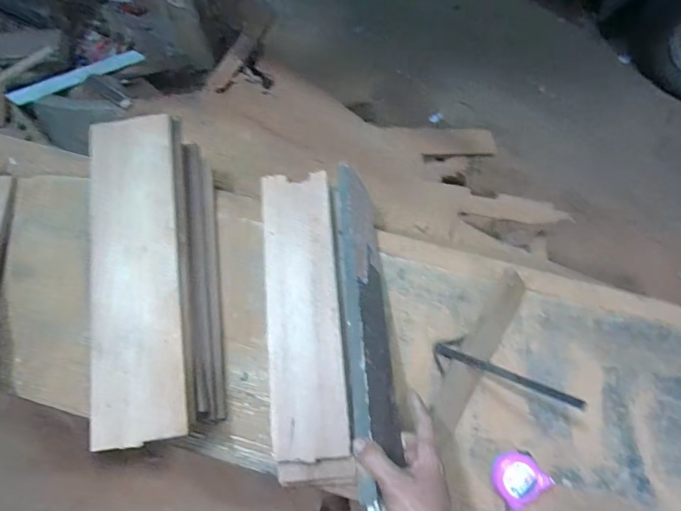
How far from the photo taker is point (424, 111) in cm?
171.4

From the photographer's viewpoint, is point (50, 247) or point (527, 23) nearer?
point (50, 247)

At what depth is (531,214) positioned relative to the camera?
1.011 meters

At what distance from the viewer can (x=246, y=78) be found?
977 mm

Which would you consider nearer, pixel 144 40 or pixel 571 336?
pixel 571 336

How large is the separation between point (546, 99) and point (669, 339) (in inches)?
48.01

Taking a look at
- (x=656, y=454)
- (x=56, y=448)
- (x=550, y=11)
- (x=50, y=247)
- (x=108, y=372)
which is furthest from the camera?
(x=550, y=11)

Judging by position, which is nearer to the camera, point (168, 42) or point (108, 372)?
point (108, 372)

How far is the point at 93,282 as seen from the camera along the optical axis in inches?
23.00

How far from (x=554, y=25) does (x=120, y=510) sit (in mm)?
2169

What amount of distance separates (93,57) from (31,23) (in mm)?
192

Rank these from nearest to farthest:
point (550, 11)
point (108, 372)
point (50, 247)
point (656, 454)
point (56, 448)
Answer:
1. point (108, 372)
2. point (656, 454)
3. point (50, 247)
4. point (56, 448)
5. point (550, 11)

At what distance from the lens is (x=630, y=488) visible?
2.072 ft

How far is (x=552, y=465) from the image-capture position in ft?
2.121

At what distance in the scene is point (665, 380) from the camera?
0.673 m

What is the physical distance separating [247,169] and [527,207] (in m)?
0.638

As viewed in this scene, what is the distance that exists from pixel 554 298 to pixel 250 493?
949 millimetres

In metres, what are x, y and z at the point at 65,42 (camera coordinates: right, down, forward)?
(-0.871, -0.675, 1.394)

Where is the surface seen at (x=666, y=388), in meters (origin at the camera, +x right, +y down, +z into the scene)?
(0.496, 0.203, 0.669)

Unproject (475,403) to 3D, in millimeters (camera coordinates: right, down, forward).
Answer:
(209, 228, 680)

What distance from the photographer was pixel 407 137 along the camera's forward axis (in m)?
1.046

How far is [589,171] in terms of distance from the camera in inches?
63.81

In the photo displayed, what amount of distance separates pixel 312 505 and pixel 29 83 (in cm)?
148.6
